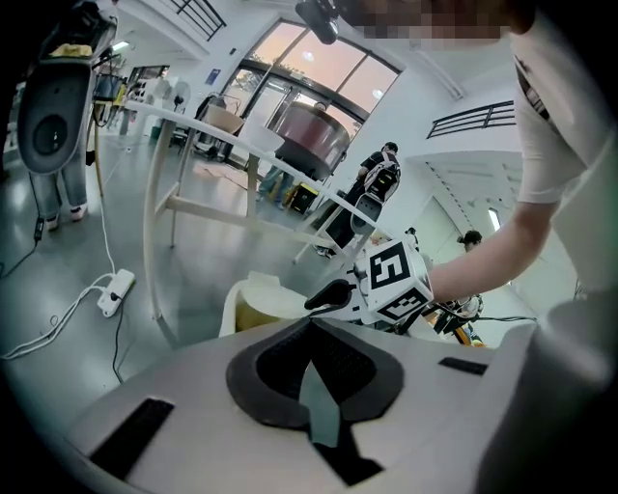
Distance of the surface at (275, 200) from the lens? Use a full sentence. Relative to the camera, the surface at (275, 200) sits at a depth of 2570 millimeters.
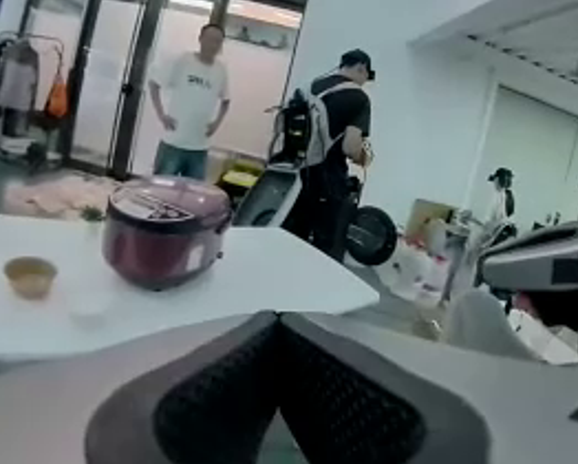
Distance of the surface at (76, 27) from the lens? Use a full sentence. Relative to the camera, the surface at (76, 27) sits at a depth of 3066 millimeters.
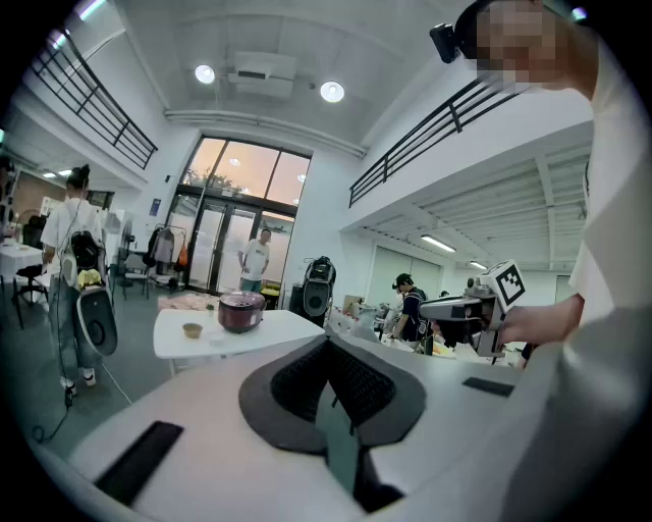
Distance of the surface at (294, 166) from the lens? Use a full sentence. Relative to the camera, the surface at (294, 166) sits at a depth of 4022 millimeters.
